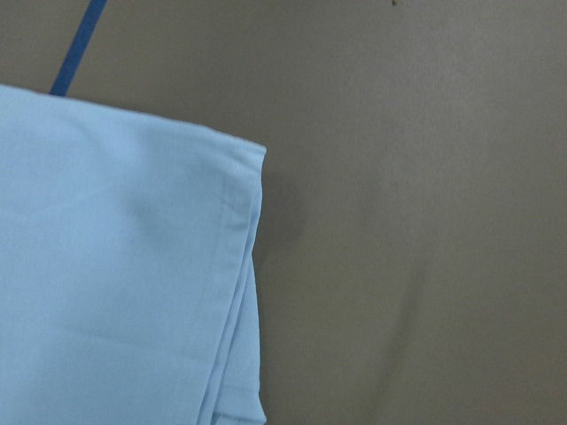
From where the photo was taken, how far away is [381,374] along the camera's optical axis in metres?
0.248

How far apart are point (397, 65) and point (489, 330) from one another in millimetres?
180

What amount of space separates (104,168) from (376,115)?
0.578 ft

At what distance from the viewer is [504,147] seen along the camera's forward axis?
0.884 ft

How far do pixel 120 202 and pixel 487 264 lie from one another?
0.765 feet

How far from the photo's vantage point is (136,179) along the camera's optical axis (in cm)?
25.4

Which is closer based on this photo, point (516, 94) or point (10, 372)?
point (10, 372)

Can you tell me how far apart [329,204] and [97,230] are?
14.4cm

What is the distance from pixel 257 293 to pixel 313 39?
170 mm

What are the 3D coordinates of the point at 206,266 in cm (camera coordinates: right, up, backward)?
(-4.7, -3.4, -24.7)

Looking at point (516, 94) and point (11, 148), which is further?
point (516, 94)

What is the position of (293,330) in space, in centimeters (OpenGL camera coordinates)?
(0.6, -7.3, -24.9)

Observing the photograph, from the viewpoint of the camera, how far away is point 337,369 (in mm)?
247

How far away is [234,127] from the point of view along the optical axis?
10.33 inches

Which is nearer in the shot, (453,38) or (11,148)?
(11,148)

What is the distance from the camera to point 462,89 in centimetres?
27.3

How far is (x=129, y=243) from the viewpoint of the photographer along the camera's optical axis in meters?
0.249

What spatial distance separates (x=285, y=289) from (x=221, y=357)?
0.055m

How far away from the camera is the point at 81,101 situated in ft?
0.853

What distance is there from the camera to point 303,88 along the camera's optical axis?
0.879ft

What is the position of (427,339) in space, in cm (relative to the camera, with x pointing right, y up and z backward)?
(8.8, -7.9, -25.2)
